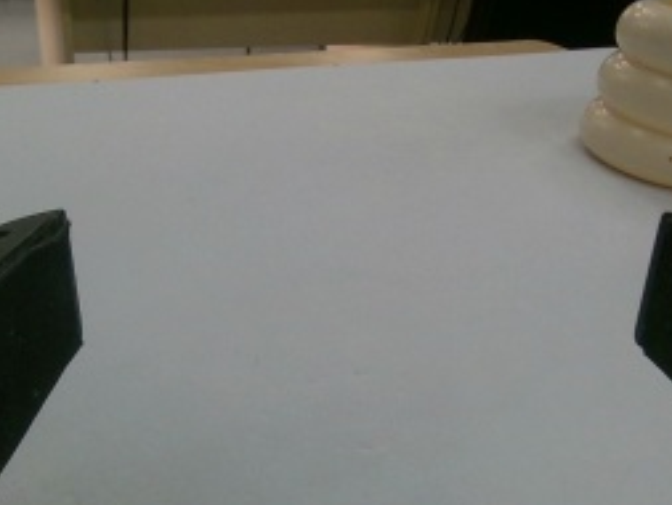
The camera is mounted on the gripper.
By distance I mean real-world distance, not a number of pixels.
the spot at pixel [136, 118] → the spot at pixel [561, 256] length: 25.4 centimetres
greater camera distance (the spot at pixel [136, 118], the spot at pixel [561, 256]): the spot at pixel [136, 118]
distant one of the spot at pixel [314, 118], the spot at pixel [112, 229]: the spot at pixel [314, 118]
